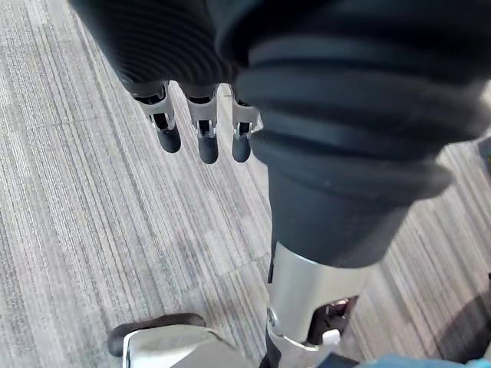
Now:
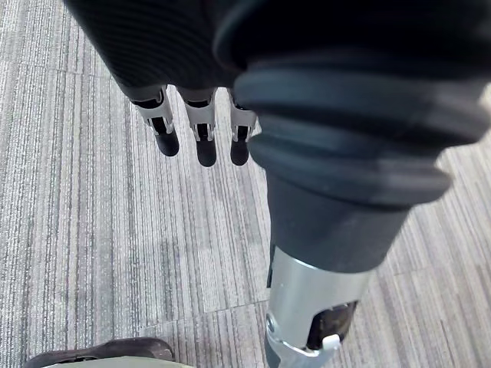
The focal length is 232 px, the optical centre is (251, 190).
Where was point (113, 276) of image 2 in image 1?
[149, 267]
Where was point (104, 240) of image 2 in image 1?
[135, 244]
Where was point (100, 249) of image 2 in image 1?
[134, 251]
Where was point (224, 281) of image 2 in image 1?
[228, 250]
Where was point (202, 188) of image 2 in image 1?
[194, 187]
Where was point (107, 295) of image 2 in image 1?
[149, 281]
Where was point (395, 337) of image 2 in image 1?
hidden
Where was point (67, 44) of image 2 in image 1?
[51, 101]
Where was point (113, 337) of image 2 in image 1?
[163, 308]
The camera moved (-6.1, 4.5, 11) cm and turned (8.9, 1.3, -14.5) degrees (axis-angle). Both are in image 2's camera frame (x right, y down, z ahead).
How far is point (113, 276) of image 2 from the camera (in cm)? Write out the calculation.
Same point in image 1: (149, 267)
Lens distortion: small
Without the rotation = (149, 267) rotated by (-8.9, -1.3, 14.5) degrees = (115, 279)
Disparity in y = 279 - 276 = 3 px, too small to triangulate
Depth by eye: about 34.3 cm
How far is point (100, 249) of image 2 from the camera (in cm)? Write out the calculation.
Same point in image 1: (134, 251)
Lens distortion: small
Without the rotation = (134, 251) rotated by (-8.9, -1.3, 14.5) degrees = (105, 257)
Disparity in y = 257 - 249 = 8 px, too small to triangulate
Depth by eye: about 34.7 cm
